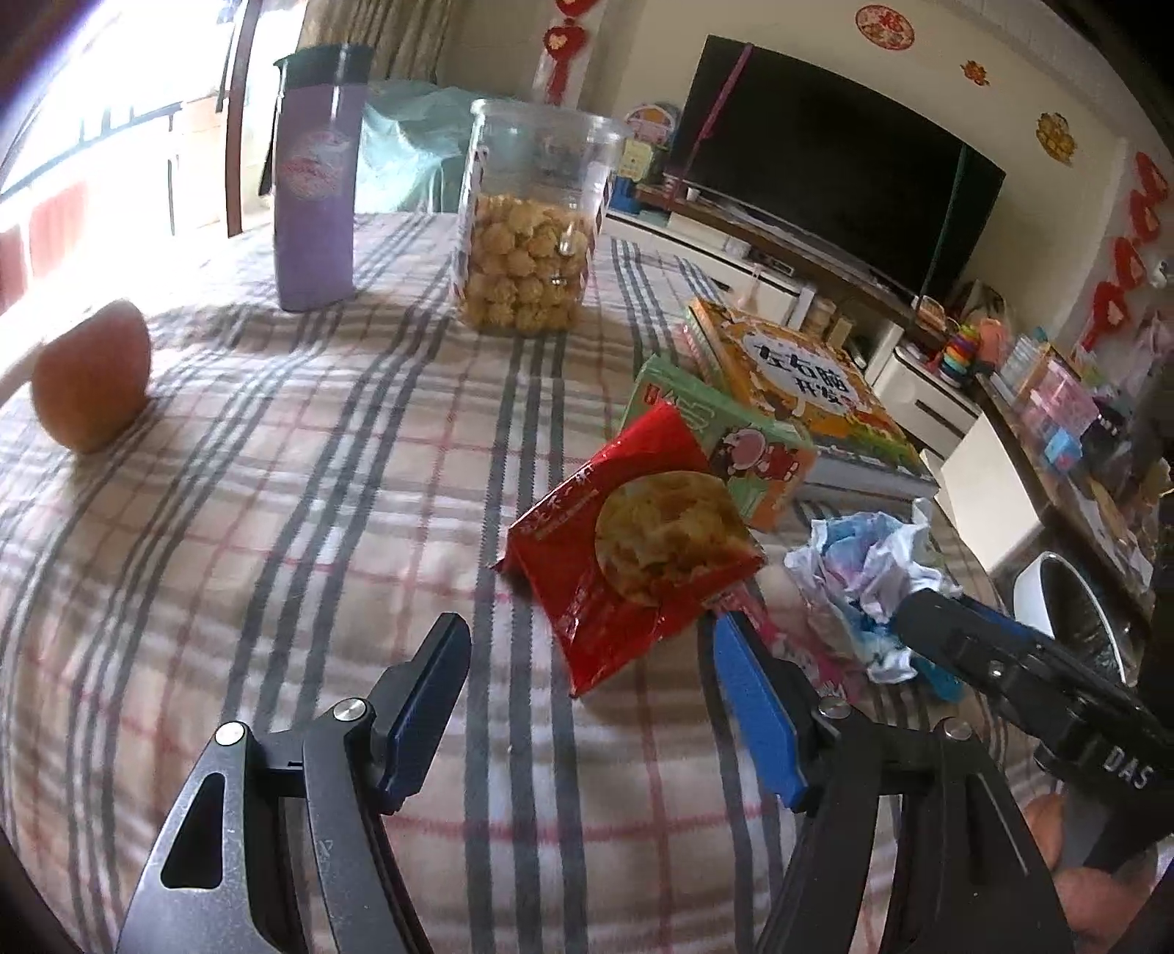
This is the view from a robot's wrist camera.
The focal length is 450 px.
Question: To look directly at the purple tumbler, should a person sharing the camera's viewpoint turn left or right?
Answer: Left.

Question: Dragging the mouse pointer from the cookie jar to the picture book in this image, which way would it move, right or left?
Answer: Right.

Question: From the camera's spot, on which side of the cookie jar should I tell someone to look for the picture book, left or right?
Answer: Right.

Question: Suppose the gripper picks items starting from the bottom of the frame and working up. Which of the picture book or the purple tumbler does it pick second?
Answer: The purple tumbler.

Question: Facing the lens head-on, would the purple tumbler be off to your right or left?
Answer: Right.

